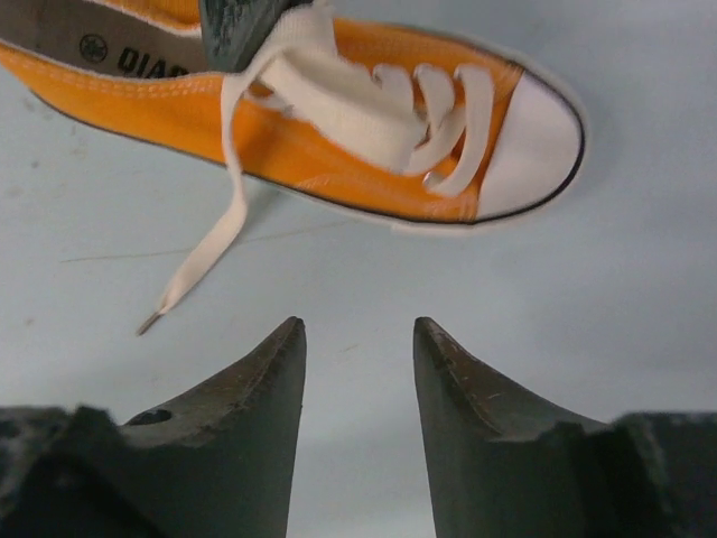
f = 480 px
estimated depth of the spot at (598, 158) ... 0.254 metres.
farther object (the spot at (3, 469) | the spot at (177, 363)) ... The spot at (177, 363).
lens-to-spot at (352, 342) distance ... 0.263 metres.
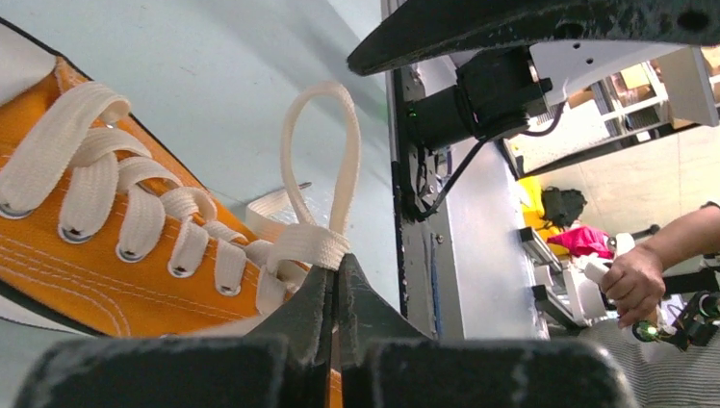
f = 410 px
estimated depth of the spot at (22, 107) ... 0.114 metres.
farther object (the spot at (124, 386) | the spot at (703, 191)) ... The spot at (703, 191).
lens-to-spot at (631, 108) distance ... 3.971 metres.
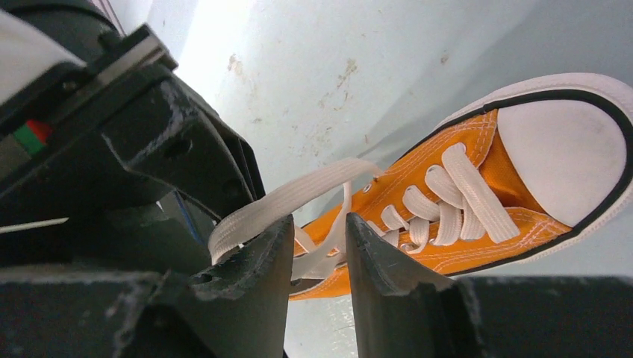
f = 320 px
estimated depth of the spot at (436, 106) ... 0.209 metres.
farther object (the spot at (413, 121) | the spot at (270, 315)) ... The spot at (413, 121).
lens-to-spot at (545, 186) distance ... 0.142 metres.
